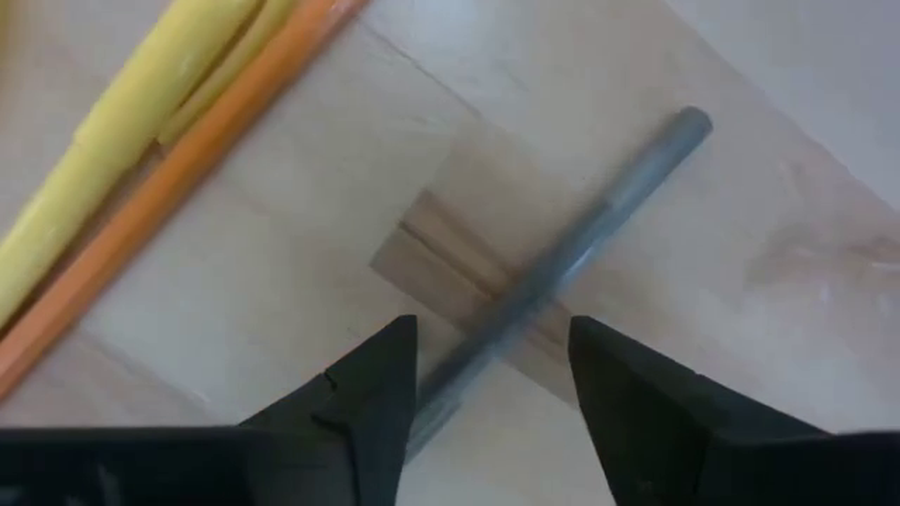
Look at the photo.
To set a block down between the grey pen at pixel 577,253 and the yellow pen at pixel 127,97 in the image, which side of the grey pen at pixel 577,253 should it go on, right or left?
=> left
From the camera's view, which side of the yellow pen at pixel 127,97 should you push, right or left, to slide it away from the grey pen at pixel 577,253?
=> right
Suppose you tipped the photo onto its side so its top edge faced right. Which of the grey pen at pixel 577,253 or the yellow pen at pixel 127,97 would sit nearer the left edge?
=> the grey pen
